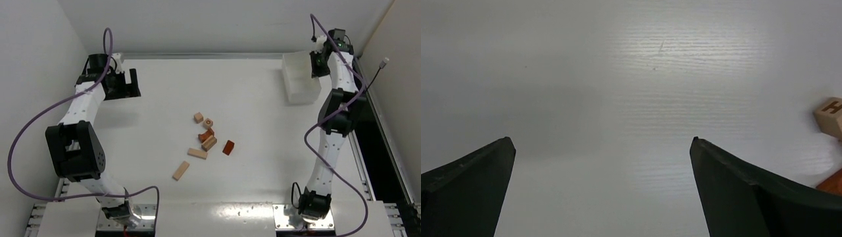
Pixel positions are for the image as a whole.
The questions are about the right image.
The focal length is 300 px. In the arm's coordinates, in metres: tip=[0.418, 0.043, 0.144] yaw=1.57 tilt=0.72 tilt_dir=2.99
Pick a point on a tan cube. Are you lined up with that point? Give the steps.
Tan cube: pixel (833, 114)
Going straight down, the gripper lands at: (587, 105)
Error right in the picture ≈ 0.247 m
Error up in the picture ≈ -0.014 m
Picture right, in the arm's axes = (cos(yaw), sin(yaw)) = (cos(1.57), sin(1.57)) = (0.001, 1.000)
Picture up, in the arm's axes = (-sin(yaw), cos(yaw)) = (-1.000, 0.001)
Move = error right × picture right + error up × picture up = 0.247 × (0.001, 1.000) + (-0.014) × (-1.000, 0.001) = (0.014, 0.247) m
Goal = tip + move = (0.418, 0.043) + (0.014, 0.247) = (0.432, 0.290) m
Distance to move = √(0.014² + 0.247²) = 0.247 m
Lined up (within 0.02 m)? 0.247 ≥ 0.02, so no
